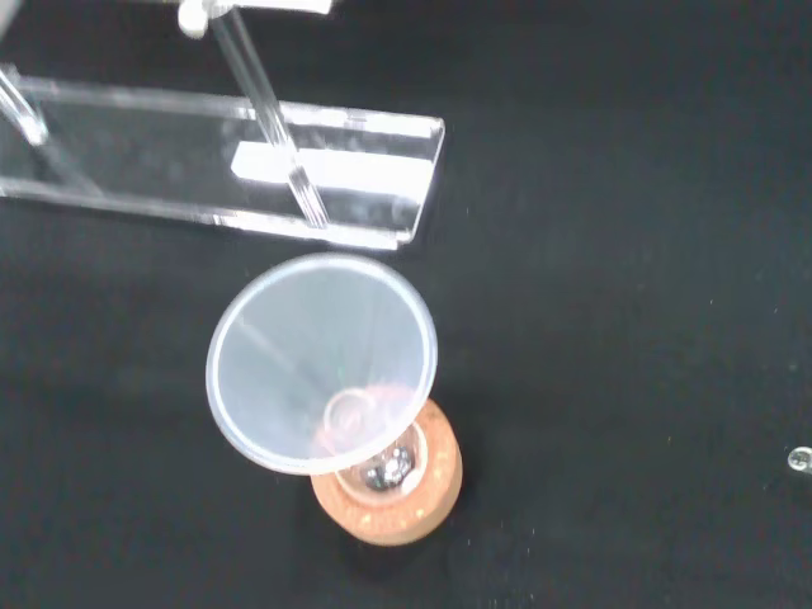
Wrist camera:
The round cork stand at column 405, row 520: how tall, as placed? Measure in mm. 29 mm.
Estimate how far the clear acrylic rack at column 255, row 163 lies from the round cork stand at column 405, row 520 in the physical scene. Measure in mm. 283 mm.
